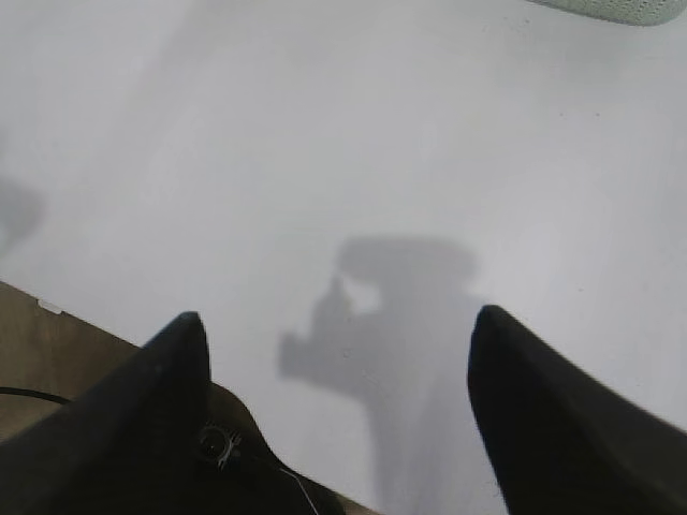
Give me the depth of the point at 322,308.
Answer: 33.3 centimetres
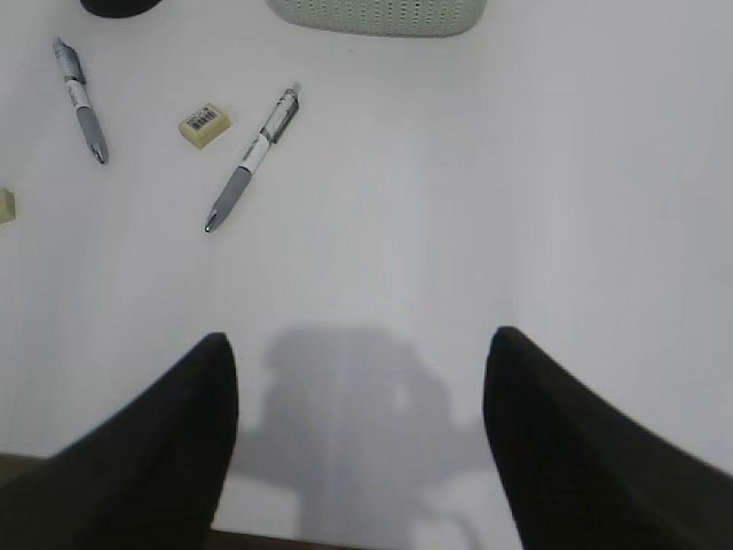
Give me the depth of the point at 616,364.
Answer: 33.9 centimetres
